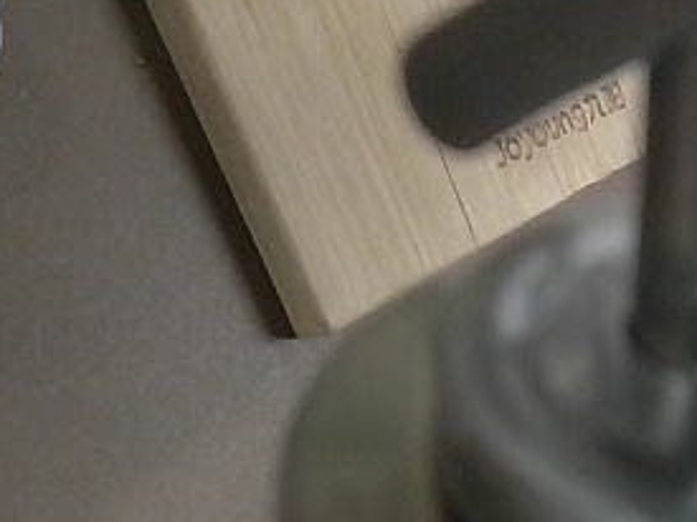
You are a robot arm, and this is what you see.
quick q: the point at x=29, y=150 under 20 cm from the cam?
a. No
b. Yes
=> a
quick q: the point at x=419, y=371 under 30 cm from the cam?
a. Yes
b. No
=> a
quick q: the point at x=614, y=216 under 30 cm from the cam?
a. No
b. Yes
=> b
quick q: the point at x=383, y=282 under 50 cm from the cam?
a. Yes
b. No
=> a
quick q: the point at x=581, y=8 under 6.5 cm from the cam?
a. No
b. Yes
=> a
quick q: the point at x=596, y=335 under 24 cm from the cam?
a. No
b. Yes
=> b
